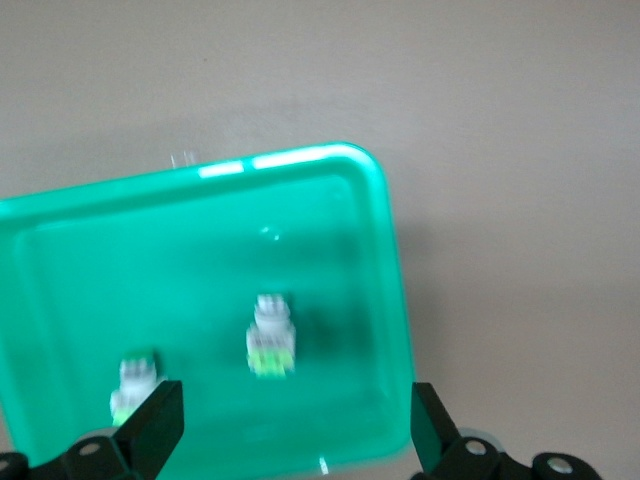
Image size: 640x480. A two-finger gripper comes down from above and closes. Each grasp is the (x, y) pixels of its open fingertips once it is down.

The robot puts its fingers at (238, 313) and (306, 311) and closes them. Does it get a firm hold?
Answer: Yes

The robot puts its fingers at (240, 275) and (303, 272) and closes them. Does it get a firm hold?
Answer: No

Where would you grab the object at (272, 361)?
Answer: [[238, 328], [308, 328]]

